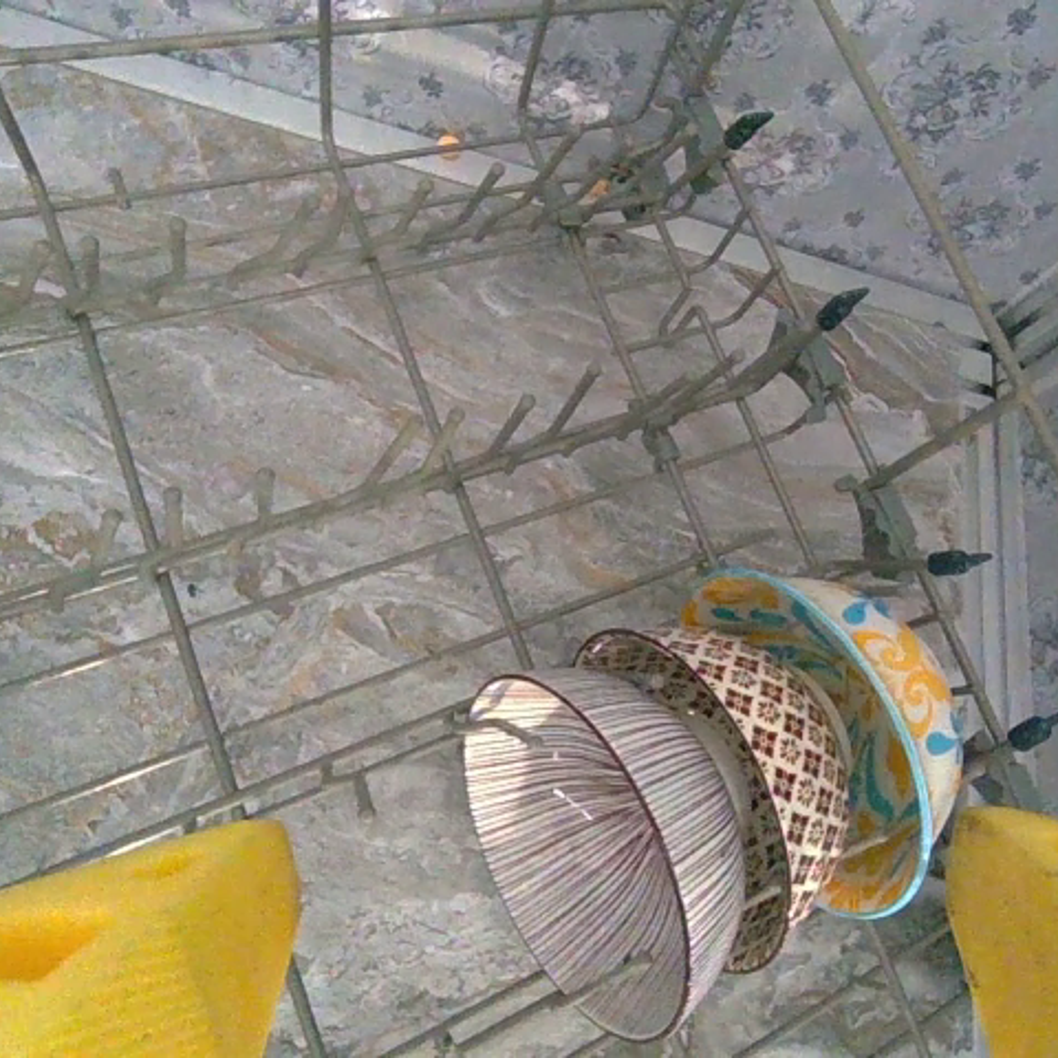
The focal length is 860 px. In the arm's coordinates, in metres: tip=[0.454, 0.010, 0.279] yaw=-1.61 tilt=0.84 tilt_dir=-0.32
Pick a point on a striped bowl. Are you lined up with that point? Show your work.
Striped bowl: pixel (589, 871)
Spot straight below the gripper: (423, 858)
Gap right in the image ≈ 0.052 m
Gap up in the image ≈ -0.005 m
Image right, in the arm's axes = (cos(yaw), sin(yaw)) = (cos(-1.61), sin(-1.61)) = (-0.039, -0.999)
Image up, in the arm's axes = (-sin(yaw), cos(yaw)) = (0.999, -0.039)
Move = gap right × image right + gap up × image up = 0.052 × (-0.039, -0.999) + (-0.005) × (0.999, -0.039) = (-0.007, -0.052) m
New position = tip + move = (0.454, 0.010) + (-0.007, -0.052) = (0.447, -0.042) m
Distance to move = √((-0.007)² + (-0.052)²) = 0.052 m
Lined up (within 0.02 m)? 0.052 ≥ 0.02, so no
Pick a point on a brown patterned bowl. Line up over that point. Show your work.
Brown patterned bowl: pixel (754, 772)
Spot straight below the gripper: (423, 858)
Gap right in the image ≈ 0.085 m
Gap up in the image ≈ 0.022 m
Image right, in the arm's axes = (cos(yaw), sin(yaw)) = (cos(-1.61), sin(-1.61)) = (-0.039, -0.999)
Image up, in the arm's axes = (-sin(yaw), cos(yaw)) = (0.999, -0.039)
Move = gap right × image right + gap up × image up = 0.085 × (-0.039, -0.999) + 0.022 × (0.999, -0.039) = (0.019, -0.086) m
New position = tip + move = (0.454, 0.010) + (0.019, -0.086) = (0.473, -0.076) m
Distance to move = √(0.019² + (-0.086)²) = 0.088 m
Lined up to begin with (within 0.02 m)? 0.088 ≥ 0.02, so no
